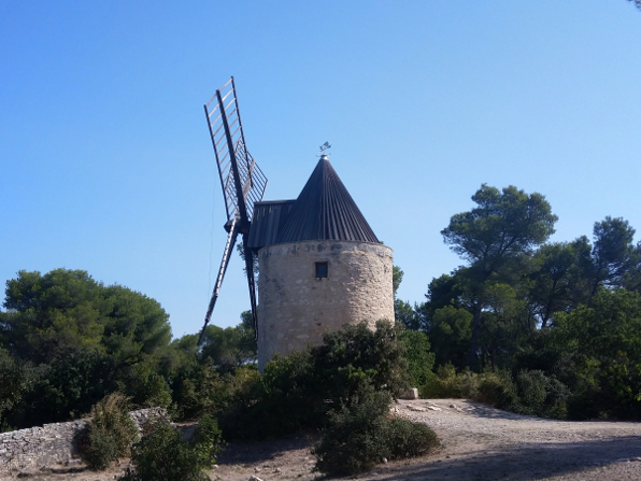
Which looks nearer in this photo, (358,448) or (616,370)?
(358,448)

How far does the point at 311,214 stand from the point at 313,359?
4637 mm

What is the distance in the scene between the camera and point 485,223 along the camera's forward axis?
2804cm

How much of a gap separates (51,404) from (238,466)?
608 centimetres

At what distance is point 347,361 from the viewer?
526 inches

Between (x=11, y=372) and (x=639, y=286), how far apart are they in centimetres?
2183

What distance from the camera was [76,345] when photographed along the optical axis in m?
22.6

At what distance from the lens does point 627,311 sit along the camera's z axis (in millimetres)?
17573

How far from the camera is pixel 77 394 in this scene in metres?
15.9

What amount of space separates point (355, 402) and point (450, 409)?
343 cm

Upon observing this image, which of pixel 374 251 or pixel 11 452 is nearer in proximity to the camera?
pixel 11 452

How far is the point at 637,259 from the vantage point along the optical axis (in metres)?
28.2

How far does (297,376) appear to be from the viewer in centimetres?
1371

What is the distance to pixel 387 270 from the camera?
17.5 meters

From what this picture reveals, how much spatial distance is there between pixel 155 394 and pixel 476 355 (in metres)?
14.6

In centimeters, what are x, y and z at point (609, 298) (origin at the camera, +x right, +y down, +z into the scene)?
(668, 135, 1806)

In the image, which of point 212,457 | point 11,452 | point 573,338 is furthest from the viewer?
point 573,338

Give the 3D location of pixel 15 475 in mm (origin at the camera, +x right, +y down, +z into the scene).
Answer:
(-4827, 3714, 11711)

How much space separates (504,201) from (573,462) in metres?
20.8

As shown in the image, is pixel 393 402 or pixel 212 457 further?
pixel 393 402

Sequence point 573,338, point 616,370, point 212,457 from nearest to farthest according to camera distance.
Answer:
point 212,457
point 616,370
point 573,338

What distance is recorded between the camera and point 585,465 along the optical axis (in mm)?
8315

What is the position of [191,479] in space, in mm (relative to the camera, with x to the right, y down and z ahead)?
(-1511, 2805, 8818)
